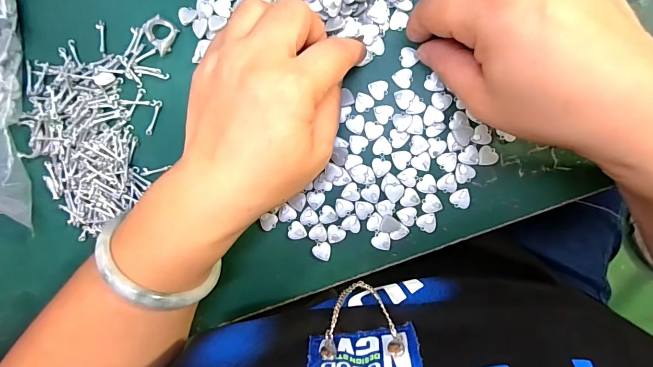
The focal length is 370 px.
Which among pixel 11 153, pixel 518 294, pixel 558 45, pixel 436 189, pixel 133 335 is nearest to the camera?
pixel 558 45

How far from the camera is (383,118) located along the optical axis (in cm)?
23.4

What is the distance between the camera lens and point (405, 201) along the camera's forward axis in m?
0.238

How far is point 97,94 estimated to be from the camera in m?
0.252

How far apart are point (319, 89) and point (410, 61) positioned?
0.269 feet

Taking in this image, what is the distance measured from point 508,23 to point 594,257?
0.298m

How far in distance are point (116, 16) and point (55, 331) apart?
200 millimetres

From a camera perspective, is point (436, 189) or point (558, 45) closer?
point (558, 45)

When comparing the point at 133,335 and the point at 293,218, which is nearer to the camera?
the point at 133,335

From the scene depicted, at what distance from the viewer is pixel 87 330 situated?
0.644ft

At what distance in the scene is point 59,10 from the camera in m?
0.253

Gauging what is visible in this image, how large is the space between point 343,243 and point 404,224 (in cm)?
4.2

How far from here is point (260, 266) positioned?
25.6 cm

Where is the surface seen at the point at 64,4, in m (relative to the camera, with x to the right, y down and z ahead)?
(-0.181, -0.124, 0.253)

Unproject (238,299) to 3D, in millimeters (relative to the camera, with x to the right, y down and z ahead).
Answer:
(-61, 80, 259)

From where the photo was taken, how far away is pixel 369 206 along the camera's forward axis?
242 millimetres

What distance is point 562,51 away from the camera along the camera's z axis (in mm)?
143

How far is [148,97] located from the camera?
253 millimetres

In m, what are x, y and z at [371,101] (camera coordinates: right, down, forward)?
(0.029, -0.052, 0.234)

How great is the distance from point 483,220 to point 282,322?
137 mm

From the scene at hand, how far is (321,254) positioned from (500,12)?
6.66 inches

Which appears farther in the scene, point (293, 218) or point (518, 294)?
point (293, 218)

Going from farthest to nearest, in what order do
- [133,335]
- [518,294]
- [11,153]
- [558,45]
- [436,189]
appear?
[11,153]
[436,189]
[133,335]
[518,294]
[558,45]
